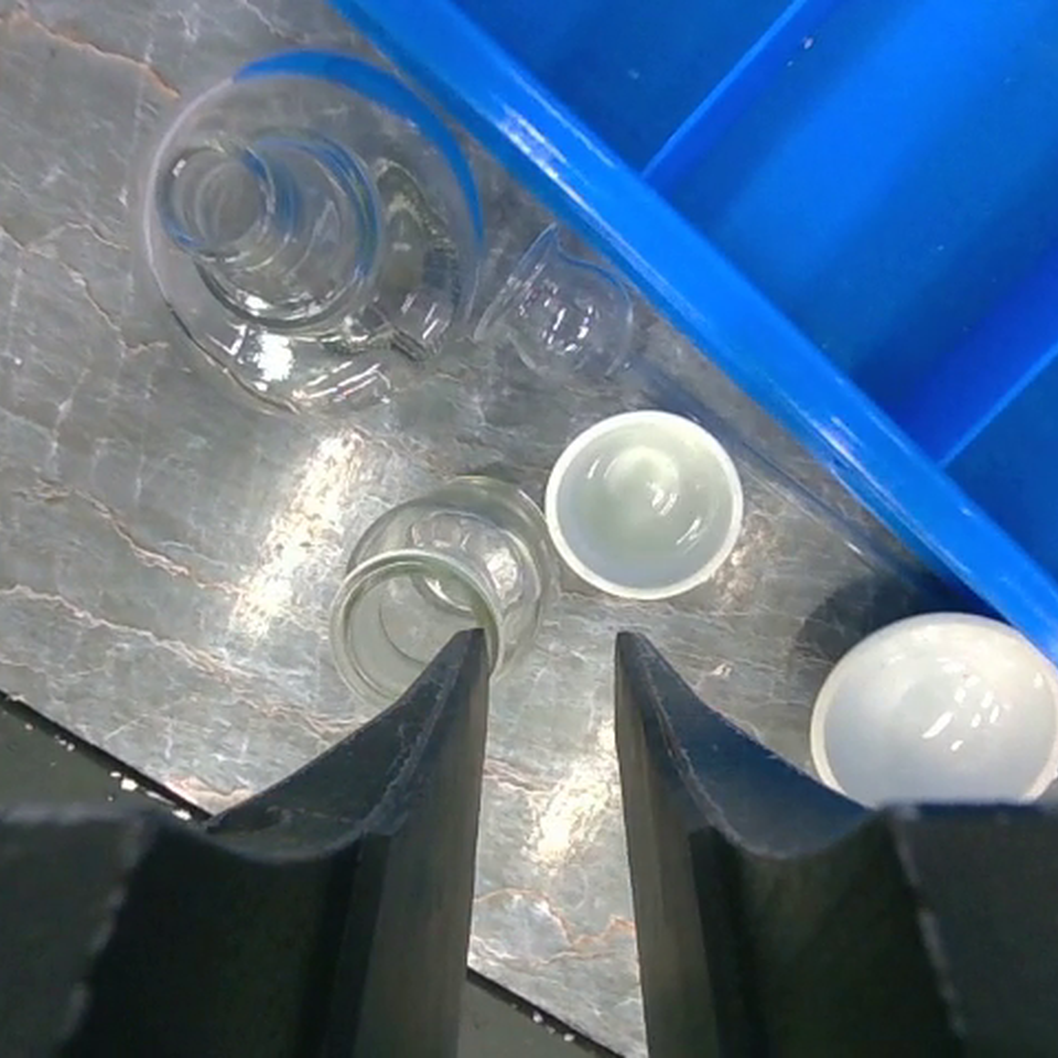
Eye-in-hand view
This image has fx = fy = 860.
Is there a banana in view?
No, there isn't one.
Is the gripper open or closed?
It's open.
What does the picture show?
A dark two-fingered gripper is above a grey, marble-patterned surface with clear glassware, two whitish bowls and a blue plastic bin.
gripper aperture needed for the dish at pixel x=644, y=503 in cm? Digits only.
4.6
